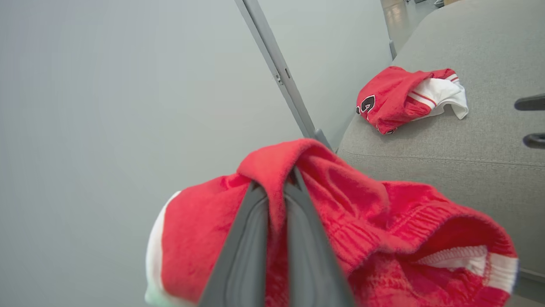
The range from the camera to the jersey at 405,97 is 37 cm.
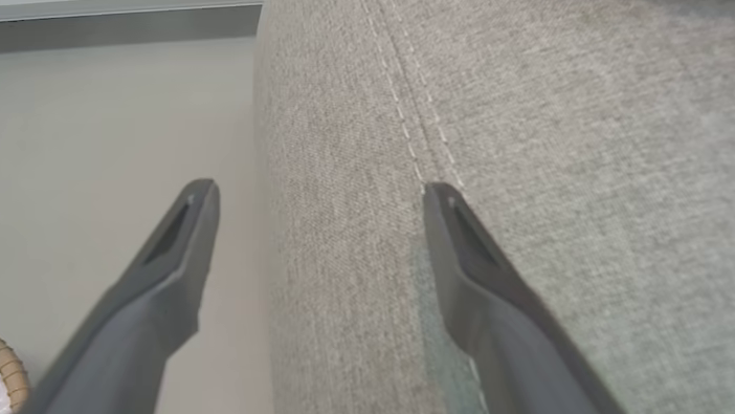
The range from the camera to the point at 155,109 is 52 cm.
